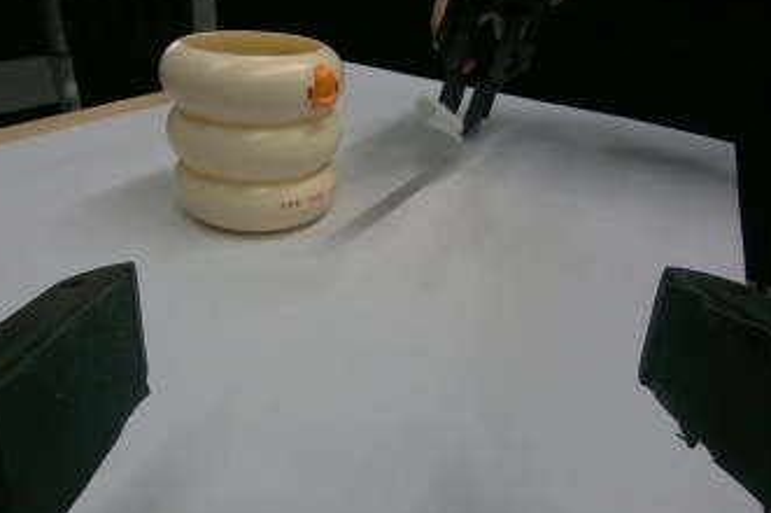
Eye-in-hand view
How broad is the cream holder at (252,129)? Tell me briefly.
Width-wise, the cream holder at (252,129) comes in at 3.8 in.
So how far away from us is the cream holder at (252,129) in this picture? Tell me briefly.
The depth of the cream holder at (252,129) is 10.5 in.
